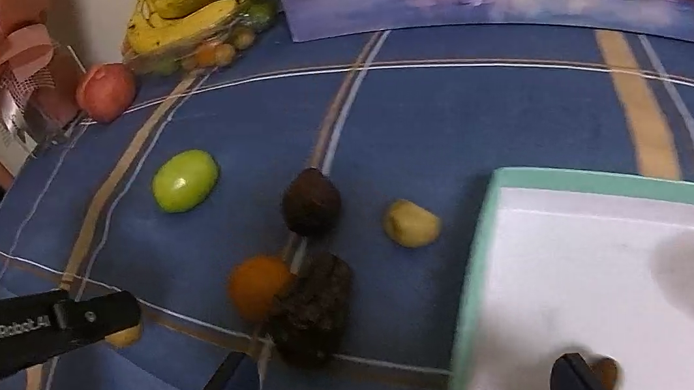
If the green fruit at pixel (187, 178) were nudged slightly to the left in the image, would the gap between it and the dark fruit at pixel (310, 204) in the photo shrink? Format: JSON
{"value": "no"}
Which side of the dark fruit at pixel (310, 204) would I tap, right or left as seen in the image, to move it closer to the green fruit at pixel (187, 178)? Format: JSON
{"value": "right"}
